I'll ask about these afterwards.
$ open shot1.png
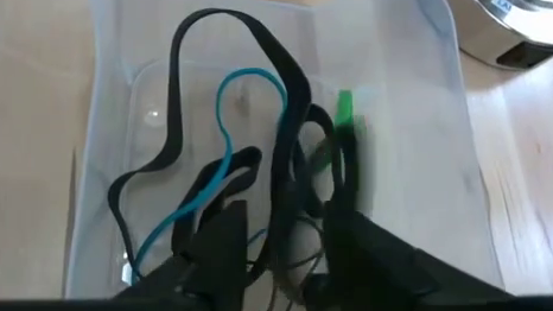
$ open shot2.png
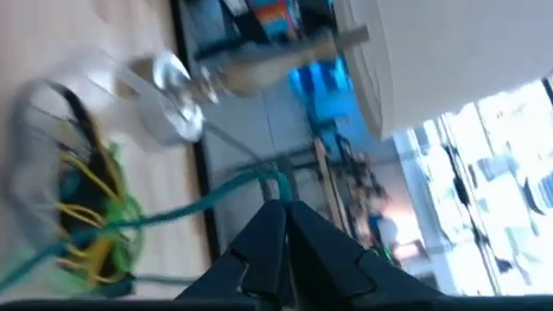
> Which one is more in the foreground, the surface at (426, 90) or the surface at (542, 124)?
The surface at (426, 90)
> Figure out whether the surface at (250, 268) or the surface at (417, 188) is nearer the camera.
The surface at (250, 268)
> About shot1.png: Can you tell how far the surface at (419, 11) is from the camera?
26.8 cm
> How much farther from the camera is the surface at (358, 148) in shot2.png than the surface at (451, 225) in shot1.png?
386.3 cm
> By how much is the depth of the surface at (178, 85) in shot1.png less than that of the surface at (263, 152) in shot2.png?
371.5 cm
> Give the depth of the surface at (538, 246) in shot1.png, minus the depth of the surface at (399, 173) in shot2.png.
-376.8 cm
